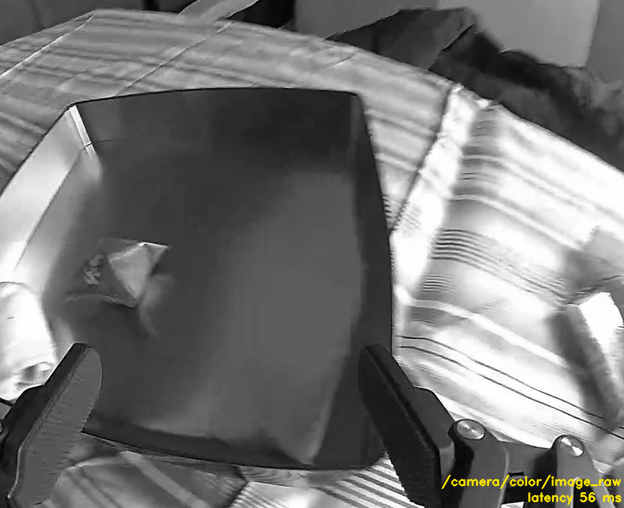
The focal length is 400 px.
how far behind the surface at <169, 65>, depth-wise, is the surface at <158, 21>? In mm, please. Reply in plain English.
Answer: by 106mm
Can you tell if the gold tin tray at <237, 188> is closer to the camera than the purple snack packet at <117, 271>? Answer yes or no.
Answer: no
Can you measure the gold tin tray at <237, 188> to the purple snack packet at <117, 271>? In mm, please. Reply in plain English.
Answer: About 129mm apart.
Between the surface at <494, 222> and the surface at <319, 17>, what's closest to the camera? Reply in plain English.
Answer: The surface at <494, 222>, by the look of it.
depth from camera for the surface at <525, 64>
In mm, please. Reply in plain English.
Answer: I'd say 479mm.
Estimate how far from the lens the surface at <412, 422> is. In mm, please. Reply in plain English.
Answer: The depth is 84mm.
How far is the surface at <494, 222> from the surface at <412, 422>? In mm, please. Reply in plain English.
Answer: My estimate is 263mm.
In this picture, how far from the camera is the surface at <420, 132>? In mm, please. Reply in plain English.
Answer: It's roughly 367mm from the lens.
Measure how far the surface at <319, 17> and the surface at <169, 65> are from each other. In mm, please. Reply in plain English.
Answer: 641mm
